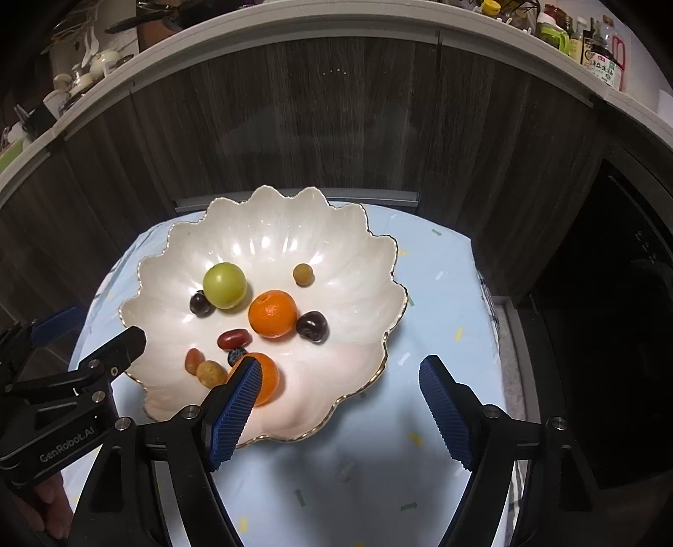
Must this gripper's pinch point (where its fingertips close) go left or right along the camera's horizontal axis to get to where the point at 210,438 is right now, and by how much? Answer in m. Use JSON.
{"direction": "left", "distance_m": 0.041}

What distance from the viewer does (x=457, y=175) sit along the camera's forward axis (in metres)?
0.45

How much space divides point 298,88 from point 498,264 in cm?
65.3

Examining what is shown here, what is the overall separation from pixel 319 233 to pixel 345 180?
248mm

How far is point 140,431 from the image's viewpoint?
0.191ft

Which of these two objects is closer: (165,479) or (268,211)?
(165,479)

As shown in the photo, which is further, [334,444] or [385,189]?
[385,189]

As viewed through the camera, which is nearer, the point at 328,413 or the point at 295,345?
the point at 328,413

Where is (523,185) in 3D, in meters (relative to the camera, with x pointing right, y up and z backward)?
(0.397, 0.226, -0.427)

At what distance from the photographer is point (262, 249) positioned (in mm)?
311

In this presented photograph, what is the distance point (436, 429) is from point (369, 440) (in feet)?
0.20

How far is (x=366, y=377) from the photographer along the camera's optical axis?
170mm

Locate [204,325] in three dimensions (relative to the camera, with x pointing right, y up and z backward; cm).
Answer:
(-15.1, -4.0, -26.0)

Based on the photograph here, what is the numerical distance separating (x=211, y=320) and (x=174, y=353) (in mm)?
58

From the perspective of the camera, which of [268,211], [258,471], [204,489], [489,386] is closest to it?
[204,489]

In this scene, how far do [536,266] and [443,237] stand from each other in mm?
489

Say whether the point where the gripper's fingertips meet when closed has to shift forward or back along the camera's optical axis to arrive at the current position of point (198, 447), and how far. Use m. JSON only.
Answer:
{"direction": "back", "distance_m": 0.071}

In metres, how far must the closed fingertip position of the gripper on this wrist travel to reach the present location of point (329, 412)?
0.05

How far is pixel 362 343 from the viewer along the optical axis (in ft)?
0.72

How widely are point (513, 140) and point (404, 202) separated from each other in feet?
0.89

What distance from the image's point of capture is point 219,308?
25.5 centimetres

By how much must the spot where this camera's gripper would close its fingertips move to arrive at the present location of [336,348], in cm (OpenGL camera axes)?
(-0.4, -1.8, -10.9)

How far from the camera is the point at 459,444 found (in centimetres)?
6.7

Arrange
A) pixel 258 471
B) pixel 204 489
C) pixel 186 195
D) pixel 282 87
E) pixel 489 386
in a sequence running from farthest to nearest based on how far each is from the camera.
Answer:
pixel 186 195 > pixel 282 87 > pixel 489 386 > pixel 258 471 > pixel 204 489

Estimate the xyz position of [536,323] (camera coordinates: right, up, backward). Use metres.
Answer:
(0.569, -0.098, -0.594)

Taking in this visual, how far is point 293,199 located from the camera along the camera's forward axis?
30.0 cm

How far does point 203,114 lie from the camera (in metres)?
0.36
